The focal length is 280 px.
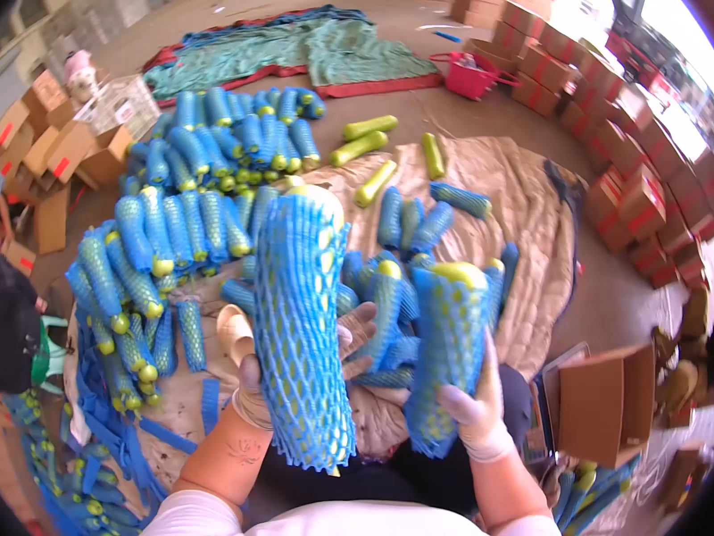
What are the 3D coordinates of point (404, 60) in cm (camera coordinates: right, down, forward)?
(28.4, -117.7, 122.1)

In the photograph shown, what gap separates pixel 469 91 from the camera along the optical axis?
1.071 meters

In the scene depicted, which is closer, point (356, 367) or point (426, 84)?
point (356, 367)

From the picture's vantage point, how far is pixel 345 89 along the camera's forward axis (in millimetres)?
1106

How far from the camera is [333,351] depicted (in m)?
0.206

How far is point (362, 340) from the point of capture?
0.978 feet

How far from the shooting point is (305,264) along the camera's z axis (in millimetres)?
177

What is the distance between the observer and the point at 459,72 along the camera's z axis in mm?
1032

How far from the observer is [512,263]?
2.497ft

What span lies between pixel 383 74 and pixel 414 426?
1.543m

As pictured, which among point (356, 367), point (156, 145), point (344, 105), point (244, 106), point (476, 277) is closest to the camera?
point (476, 277)

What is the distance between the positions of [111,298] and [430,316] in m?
0.711

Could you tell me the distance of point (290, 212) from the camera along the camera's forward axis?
0.558ft

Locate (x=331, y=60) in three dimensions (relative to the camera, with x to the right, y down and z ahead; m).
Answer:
(-0.130, -1.144, 1.194)

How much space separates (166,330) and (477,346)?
83.2 cm

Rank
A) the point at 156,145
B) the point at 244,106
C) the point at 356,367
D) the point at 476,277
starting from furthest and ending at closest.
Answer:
the point at 244,106
the point at 156,145
the point at 356,367
the point at 476,277

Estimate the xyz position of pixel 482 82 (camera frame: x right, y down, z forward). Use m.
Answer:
(0.628, -0.899, 1.013)

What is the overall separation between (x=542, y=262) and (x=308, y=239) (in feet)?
2.870

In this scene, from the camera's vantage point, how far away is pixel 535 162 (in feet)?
3.329

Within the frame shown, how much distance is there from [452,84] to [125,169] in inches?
64.72

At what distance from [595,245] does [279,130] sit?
1.396 meters

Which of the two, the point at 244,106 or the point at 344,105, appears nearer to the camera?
the point at 244,106
